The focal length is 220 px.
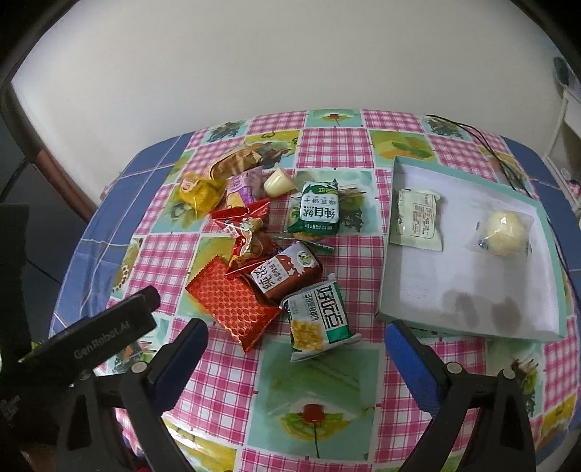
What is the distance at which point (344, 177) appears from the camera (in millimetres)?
308

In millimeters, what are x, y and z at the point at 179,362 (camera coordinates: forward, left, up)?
(75, 47, -44)

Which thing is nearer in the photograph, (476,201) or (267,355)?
(267,355)

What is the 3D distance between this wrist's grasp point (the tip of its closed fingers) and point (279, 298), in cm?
8.9

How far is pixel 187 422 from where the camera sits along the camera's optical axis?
6.68 inches

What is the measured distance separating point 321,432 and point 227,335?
138 mm

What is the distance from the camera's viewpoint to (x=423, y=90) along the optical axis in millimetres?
324

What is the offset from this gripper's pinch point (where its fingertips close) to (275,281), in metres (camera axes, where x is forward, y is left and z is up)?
(0.090, 0.020, 0.011)

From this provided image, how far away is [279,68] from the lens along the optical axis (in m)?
0.350

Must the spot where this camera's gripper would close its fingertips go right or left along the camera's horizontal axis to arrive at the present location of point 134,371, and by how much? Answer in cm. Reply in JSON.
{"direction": "left", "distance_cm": 6.1}

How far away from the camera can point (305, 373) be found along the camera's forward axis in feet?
0.621

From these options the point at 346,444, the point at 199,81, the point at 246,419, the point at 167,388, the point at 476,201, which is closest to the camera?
the point at 167,388

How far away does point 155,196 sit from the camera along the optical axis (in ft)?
1.251

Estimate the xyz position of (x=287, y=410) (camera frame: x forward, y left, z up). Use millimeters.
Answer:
(170, 6, -143)

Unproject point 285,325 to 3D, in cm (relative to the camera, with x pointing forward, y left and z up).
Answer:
(21.8, 0.9, -7.1)

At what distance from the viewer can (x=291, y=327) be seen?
19.2cm

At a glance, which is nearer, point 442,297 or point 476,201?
point 442,297

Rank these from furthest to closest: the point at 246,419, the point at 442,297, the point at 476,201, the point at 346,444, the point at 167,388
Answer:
1. the point at 476,201
2. the point at 442,297
3. the point at 246,419
4. the point at 346,444
5. the point at 167,388

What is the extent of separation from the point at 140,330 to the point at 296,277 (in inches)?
6.03

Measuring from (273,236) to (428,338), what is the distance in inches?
8.39

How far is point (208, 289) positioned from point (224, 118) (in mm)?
455

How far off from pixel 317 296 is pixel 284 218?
5.00 inches

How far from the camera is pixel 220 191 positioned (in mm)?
301

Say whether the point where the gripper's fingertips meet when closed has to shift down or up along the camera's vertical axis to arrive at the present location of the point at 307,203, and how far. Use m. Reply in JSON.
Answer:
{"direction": "up", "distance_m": 0.091}

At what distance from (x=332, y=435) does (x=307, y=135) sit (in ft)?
1.447

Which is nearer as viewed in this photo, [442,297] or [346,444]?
[346,444]

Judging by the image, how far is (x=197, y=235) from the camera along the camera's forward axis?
11.80 inches
